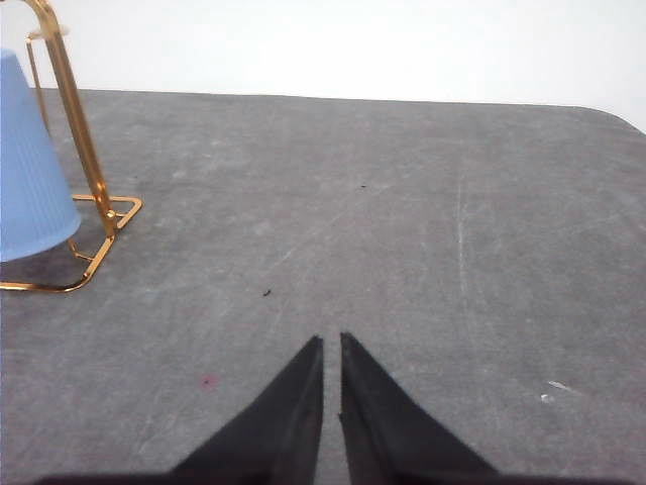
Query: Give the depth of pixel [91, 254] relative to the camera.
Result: About 34.4 cm
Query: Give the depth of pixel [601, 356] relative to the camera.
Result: About 27.5 cm
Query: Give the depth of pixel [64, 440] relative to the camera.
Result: About 22.0 cm
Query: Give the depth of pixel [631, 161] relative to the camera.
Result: About 52.1 cm
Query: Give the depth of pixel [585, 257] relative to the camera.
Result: About 36.0 cm
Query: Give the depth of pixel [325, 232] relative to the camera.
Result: About 37.9 cm
